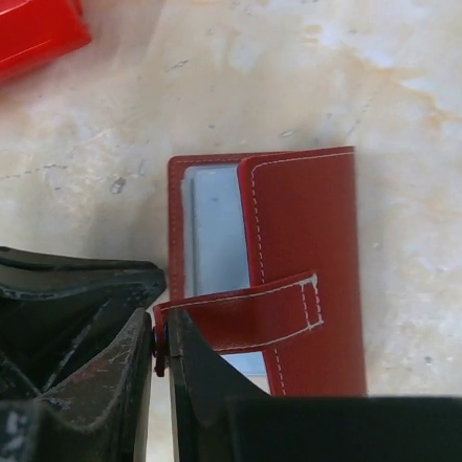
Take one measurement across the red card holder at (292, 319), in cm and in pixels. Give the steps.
True size ≈ 8.3 cm
Opposite edges: (170, 280), (358, 270)
Size in pixels = √((358 − 170)² + (280 − 270)²) = 188 px
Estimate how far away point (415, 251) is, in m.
0.195
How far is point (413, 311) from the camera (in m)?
0.198
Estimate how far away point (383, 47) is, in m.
0.190
